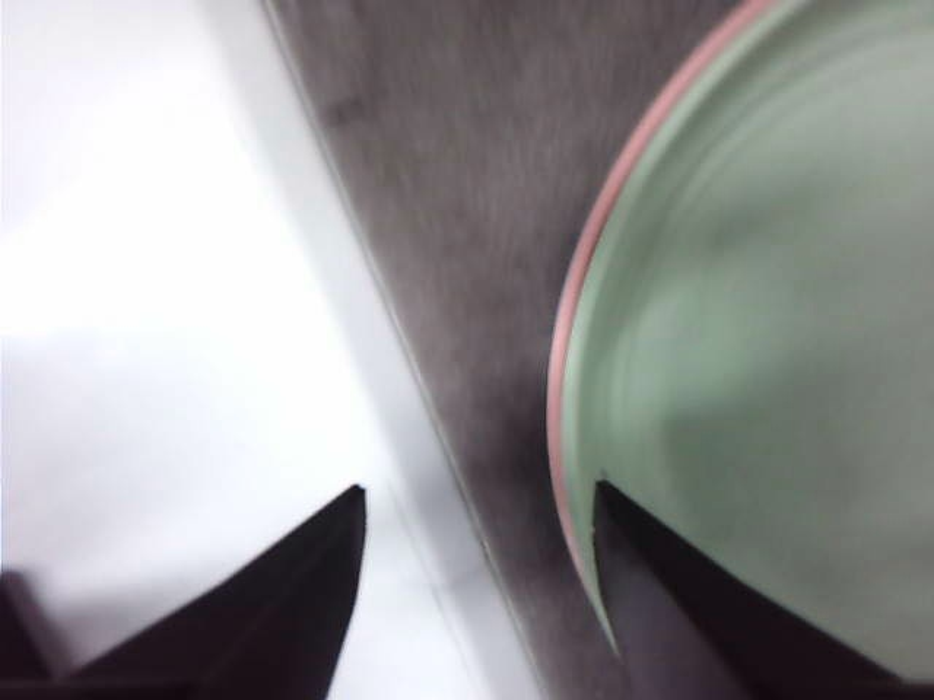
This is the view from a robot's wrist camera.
**From the jaws, how far left or right is the green plate at x=747, y=390?**
0.070 metres to the right.

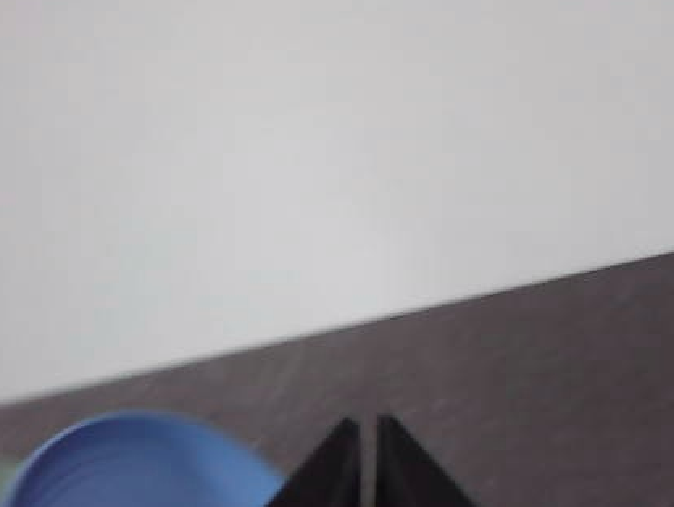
**From the jaws, how far left or right is the blue plate at x=131, y=496?**
0.119 metres to the left.

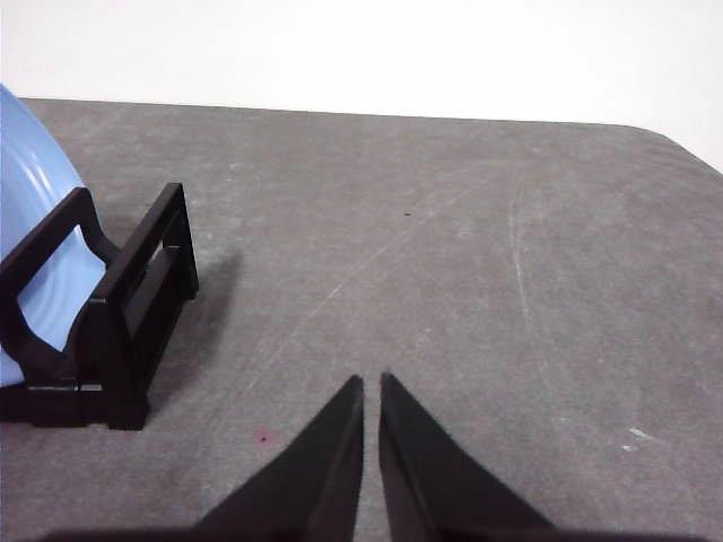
**From the jaws, how far left or right is the blue plate at x=38, y=177?**
0.198 metres to the left.

